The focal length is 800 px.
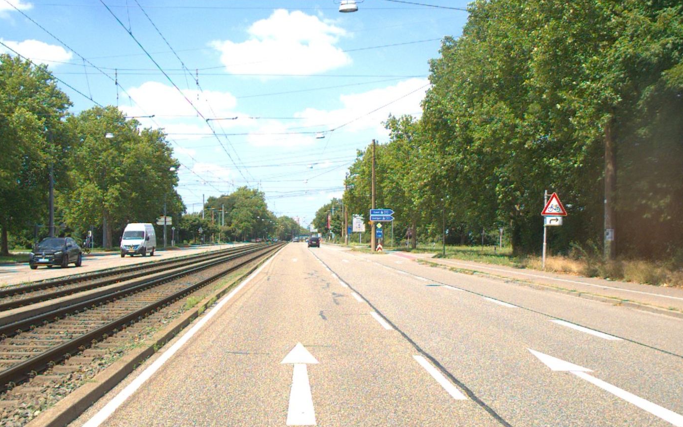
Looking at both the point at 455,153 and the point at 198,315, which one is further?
the point at 455,153

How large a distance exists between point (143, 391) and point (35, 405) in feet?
4.54

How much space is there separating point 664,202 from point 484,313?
570 inches

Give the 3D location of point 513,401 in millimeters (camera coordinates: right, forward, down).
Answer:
(1667, 7795, 1742)

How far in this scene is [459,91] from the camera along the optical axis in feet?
175

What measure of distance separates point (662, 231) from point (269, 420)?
27.2 m

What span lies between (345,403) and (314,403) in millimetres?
293

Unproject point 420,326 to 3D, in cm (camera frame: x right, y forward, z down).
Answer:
(143, 1453, 195)

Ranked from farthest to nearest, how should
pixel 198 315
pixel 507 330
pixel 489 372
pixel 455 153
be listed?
pixel 455 153 > pixel 198 315 > pixel 507 330 > pixel 489 372

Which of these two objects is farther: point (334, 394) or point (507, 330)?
point (507, 330)

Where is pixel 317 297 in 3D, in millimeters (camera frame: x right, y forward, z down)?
(-621, 20883, 2087)

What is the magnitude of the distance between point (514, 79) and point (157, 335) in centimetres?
3109

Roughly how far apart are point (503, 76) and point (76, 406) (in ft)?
115

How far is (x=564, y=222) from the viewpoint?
46500mm

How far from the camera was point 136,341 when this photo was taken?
437 inches

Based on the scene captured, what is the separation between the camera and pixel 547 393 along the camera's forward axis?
27.1 ft

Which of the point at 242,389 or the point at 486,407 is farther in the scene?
the point at 242,389

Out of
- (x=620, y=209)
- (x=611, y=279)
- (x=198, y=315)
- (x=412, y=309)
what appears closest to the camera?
(x=198, y=315)

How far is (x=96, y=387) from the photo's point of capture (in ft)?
24.5

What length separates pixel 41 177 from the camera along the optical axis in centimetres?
7571

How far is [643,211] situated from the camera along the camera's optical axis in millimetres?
31806

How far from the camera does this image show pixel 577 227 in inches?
1737

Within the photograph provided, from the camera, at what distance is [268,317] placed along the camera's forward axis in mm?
15336
